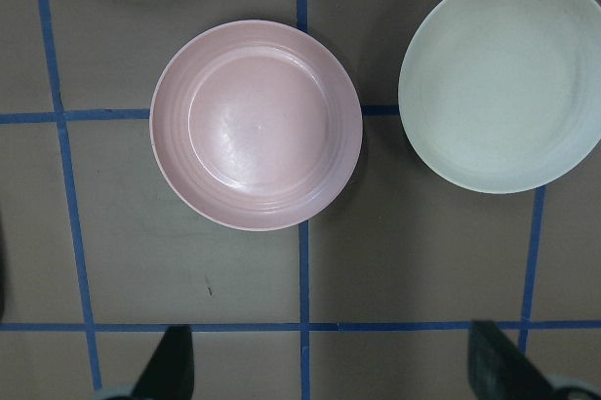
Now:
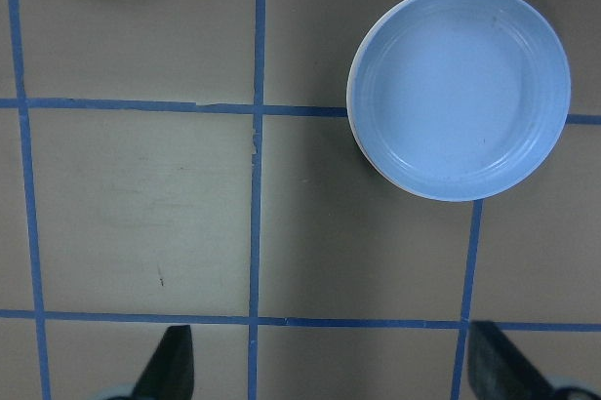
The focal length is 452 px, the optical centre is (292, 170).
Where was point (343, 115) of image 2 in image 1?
[394, 113]
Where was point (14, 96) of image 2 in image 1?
[51, 109]
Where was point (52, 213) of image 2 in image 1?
[96, 226]
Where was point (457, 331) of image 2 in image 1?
[517, 331]
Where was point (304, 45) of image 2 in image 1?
[349, 40]
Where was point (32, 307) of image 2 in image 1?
[82, 320]
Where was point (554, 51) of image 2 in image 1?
out of view
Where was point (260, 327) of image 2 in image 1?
[311, 333]
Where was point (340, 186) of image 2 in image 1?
[390, 187]
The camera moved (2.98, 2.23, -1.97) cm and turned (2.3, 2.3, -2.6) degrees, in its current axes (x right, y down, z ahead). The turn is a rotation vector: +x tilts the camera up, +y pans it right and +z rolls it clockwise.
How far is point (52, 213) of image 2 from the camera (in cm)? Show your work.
Same point in image 1: (96, 226)
Lens distortion: small
With the camera's turn undone = (96, 226) rotated by (-2.3, -2.3, 2.6) degrees = (70, 236)
Parallax in y = 236 - 213 = 23 px
Pixels from centre = 236 - 170 = 66 px
Depth = (focal length · move down - pixels from centre · move ahead) / parallax = (452 · 2.23 - 66 · (-1.97)) / 23 = (1007.96 - (-130.02)) / 23 = 1137.98 / 23 = 49.5 cm
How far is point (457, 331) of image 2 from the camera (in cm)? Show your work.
Same point in image 1: (517, 331)
Lens distortion: small
With the camera's turn undone = (517, 331) rotated by (-2.3, -2.3, 2.6) degrees = (490, 358)
Parallax in x = 490 - 457 = 33 px
Pixels from centre = 490 - 292 = 198 px
Depth = (focal length · move right - pixels from centre · move ahead) / parallax = (452 · 2.98 - 198 · (-1.97)) / 33 = (1346.96 - (-390.06)) / 33 = 1737.02 / 33 = 52.6 cm
